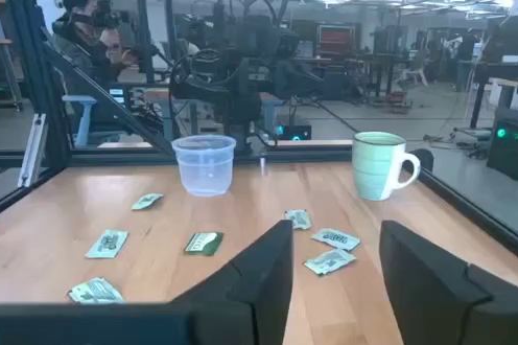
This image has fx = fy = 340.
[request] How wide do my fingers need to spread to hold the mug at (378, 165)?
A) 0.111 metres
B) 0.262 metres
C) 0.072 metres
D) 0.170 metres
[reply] A
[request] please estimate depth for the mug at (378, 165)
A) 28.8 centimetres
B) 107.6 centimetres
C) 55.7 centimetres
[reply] C
